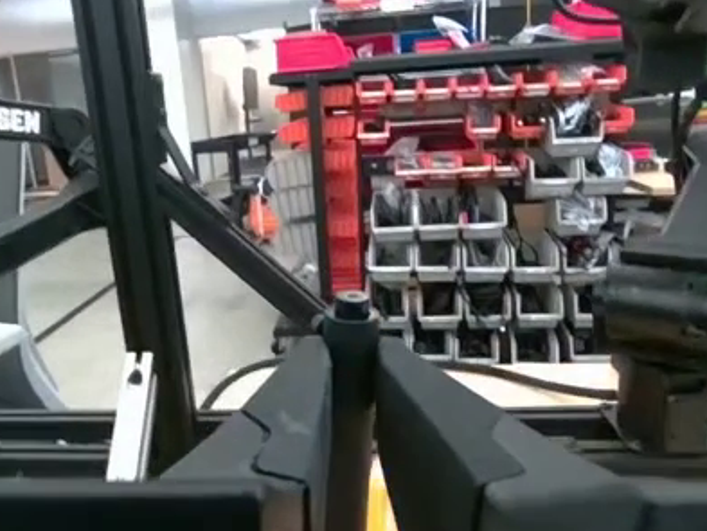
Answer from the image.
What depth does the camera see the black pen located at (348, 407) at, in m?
It's roughly 0.10 m from the lens.
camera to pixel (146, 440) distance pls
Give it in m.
Around 0.37 m.
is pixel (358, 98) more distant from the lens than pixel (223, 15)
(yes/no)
no
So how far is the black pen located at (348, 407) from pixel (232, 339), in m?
Somewhere around 2.66 m.
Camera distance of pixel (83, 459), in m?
Looks like 0.42 m.
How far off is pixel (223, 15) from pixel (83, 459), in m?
Around 4.55 m, point to point.
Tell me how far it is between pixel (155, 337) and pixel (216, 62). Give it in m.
approx 4.44 m
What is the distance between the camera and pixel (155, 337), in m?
It's about 0.39 m away.
